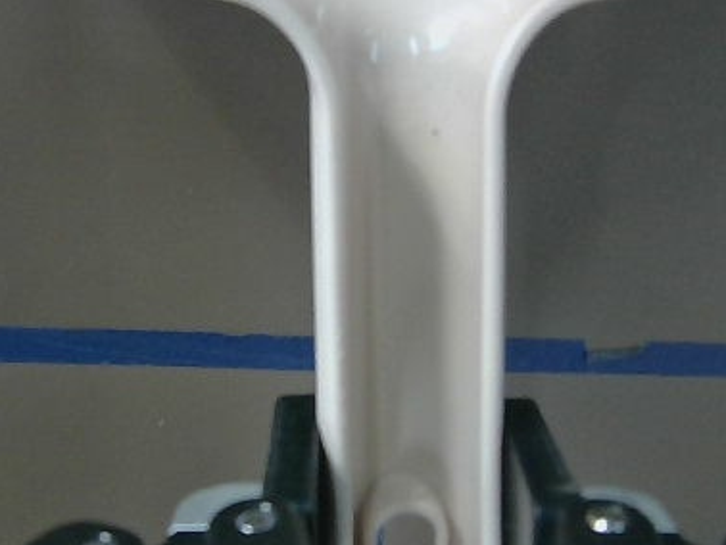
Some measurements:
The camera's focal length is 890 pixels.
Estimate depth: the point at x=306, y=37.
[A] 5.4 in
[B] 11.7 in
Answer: [A] 5.4 in
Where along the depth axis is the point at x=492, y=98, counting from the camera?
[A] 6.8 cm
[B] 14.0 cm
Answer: [B] 14.0 cm
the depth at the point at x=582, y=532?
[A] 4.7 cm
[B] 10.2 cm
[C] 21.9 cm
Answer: [B] 10.2 cm
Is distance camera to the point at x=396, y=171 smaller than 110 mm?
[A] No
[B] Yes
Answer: [A] No
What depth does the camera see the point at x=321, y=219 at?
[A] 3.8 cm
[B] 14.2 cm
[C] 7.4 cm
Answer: [B] 14.2 cm
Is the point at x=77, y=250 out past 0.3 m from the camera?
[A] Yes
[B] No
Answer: [B] No
